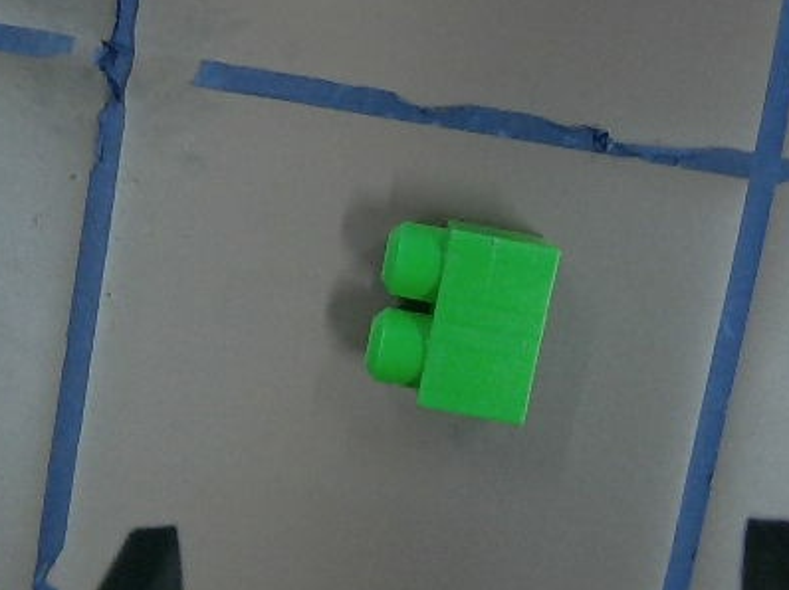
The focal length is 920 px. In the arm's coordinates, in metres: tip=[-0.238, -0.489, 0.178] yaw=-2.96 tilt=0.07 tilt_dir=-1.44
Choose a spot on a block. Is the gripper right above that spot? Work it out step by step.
Block: pixel (460, 343)
Spot straight below the gripper: (424, 364)
Gap right in the image ~ 0.012 m
Gap up in the image ~ 0.007 m
Image right, in the arm's axes = (cos(yaw), sin(yaw)) = (cos(-2.96), sin(-2.96)) = (-0.984, -0.181)
Image up, in the arm's axes = (-sin(yaw), cos(yaw)) = (0.181, -0.984)
Move = gap right * image right + gap up * image up = 0.012 * (-0.984, -0.181) + 0.007 * (0.181, -0.984) = (-0.011, -0.009) m
Target = tip + move = (-0.238, -0.489) + (-0.011, -0.009) = (-0.249, -0.498) m
Length of the move = sqrt((-0.011)**2 + (-0.009)**2) = 0.014 m
Lined up (within 0.02 m)? 0.014 < 0.02, so yes
